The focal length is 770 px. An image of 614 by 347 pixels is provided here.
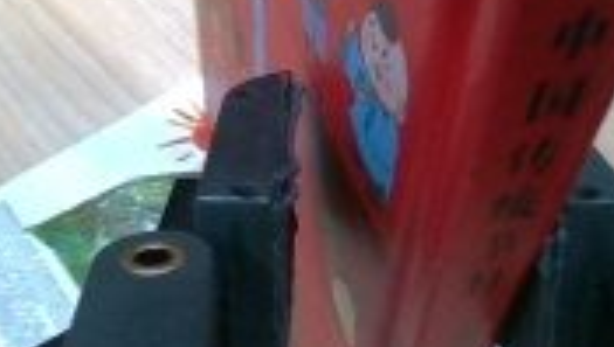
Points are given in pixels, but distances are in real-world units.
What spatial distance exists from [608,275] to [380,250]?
0.076ft

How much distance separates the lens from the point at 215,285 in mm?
67

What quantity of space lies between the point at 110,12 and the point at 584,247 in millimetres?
306

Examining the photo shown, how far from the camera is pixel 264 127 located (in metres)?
0.086

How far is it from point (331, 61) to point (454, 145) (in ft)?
0.093

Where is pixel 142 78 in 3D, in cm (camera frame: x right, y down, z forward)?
(-7.0, -4.1, 32.1)

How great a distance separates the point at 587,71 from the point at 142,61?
290 millimetres

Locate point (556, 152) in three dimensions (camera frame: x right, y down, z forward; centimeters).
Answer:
(2.0, -0.2, 6.1)

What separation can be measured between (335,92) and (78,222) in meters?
0.210

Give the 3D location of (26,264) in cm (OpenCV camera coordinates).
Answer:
(-9.8, 3.1, 27.1)

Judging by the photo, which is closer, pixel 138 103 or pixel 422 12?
pixel 422 12

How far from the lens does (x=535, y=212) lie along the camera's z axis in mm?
67

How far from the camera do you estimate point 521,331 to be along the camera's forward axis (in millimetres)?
81

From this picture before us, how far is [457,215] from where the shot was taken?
0.063 meters

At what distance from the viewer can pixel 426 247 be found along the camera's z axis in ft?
0.217

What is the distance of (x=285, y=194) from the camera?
77 mm

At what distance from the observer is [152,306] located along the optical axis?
0.064 m

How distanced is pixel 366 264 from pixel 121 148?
0.743 feet

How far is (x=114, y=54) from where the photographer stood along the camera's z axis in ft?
1.082
